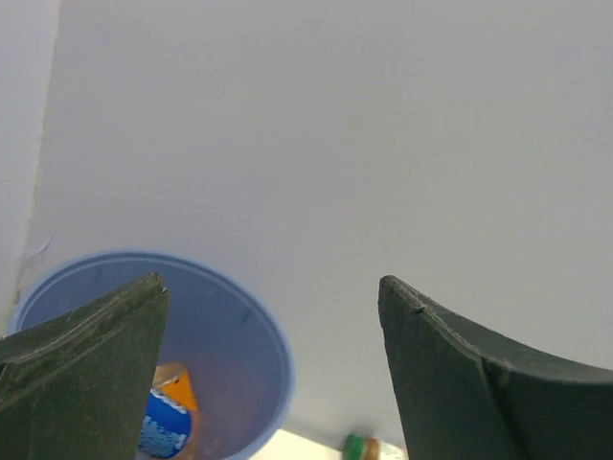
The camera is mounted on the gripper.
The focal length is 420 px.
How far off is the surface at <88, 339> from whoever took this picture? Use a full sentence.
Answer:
Seen from the camera, the surface at <88, 339> lies at a depth of 3.5 inches.
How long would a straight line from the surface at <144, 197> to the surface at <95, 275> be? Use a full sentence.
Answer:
Measured in 3D, the distance from the surface at <144, 197> to the surface at <95, 275> is 5.1 inches.
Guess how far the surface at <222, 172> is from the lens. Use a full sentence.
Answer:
Judging by eye, the surface at <222, 172> is 19.0 inches from the camera.
